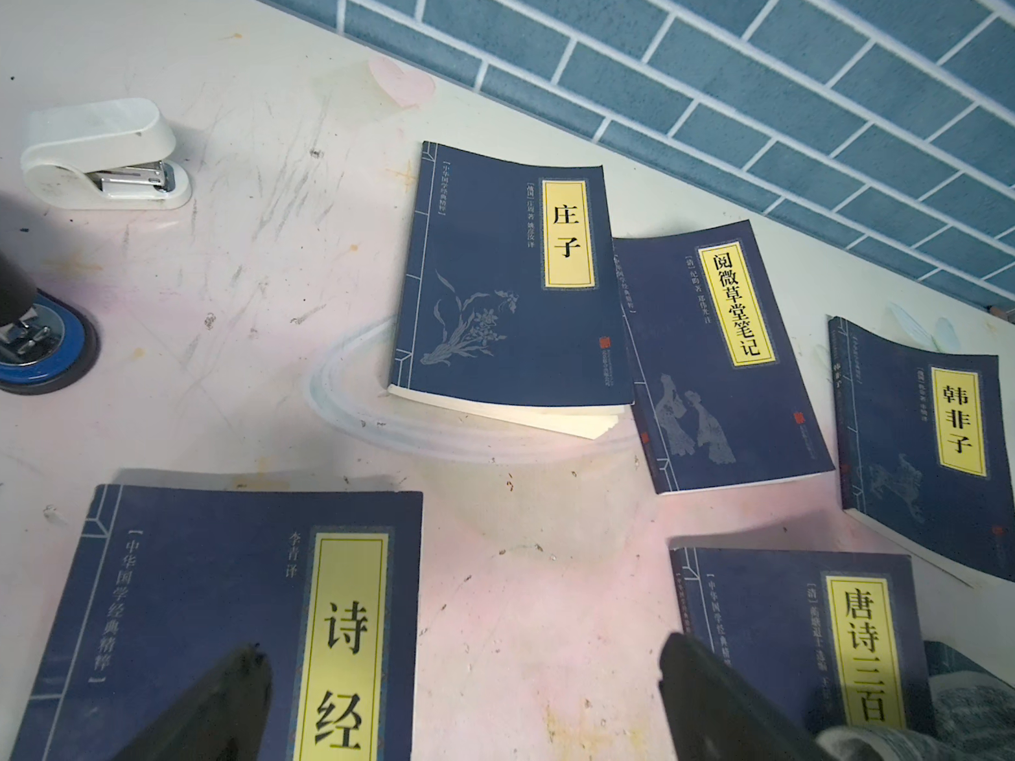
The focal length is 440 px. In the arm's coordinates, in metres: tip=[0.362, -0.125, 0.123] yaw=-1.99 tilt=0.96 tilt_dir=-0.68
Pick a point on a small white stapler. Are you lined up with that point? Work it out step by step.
Small white stapler: at (96, 163)
Going straight down, the gripper lands at: (396, 638)
Gap right in the image ~ -0.148 m
Gap up in the image ~ 0.186 m
Image right, in the arm's axes = (cos(yaw), sin(yaw)) = (cos(-1.99), sin(-1.99)) = (-0.407, -0.913)
Image up, in the arm's axes = (-sin(yaw), cos(yaw)) = (0.913, -0.407)
Move = gap right * image right + gap up * image up = -0.148 * (-0.407, -0.913) + 0.186 * (0.913, -0.407) = (0.230, 0.059) m
Target = tip + move = (0.362, -0.125) + (0.230, 0.059) = (0.592, -0.066) m
Distance to move = sqrt(0.230**2 + 0.059**2) = 0.237 m
Lined up (within 0.02 m)? 0.237 >= 0.02, so no
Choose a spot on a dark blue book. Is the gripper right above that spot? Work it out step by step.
Dark blue book: at (203, 573)
Going straight down, the gripper lands at: (396, 638)
Gap right in the image ~ -0.069 m
Gap up in the image ~ 0.021 m
Image right, in the arm's axes = (cos(yaw), sin(yaw)) = (cos(-1.99), sin(-1.99)) = (-0.407, -0.913)
Image up, in the arm's axes = (-sin(yaw), cos(yaw)) = (0.913, -0.407)
Move = gap right * image right + gap up * image up = -0.069 * (-0.407, -0.913) + 0.021 * (0.913, -0.407) = (0.047, 0.054) m
Target = tip + move = (0.362, -0.125) + (0.047, 0.054) = (0.409, -0.071) m
Distance to move = sqrt(0.047**2 + 0.054**2) = 0.072 m
Lined up (within 0.02 m)? 0.072 >= 0.02, so no
